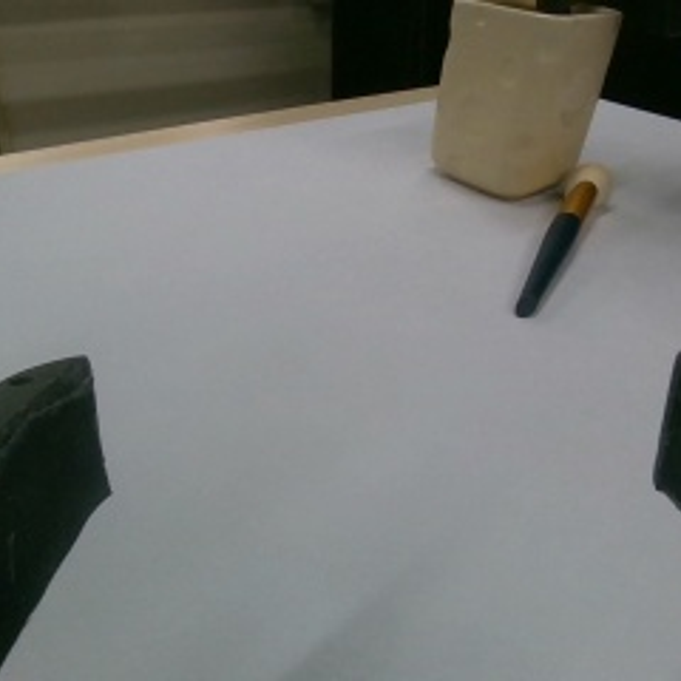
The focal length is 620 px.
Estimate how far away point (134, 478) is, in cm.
19.7
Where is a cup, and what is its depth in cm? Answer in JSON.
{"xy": [529, 58], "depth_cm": 34.6}
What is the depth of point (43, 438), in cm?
7.8
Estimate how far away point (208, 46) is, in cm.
154.5
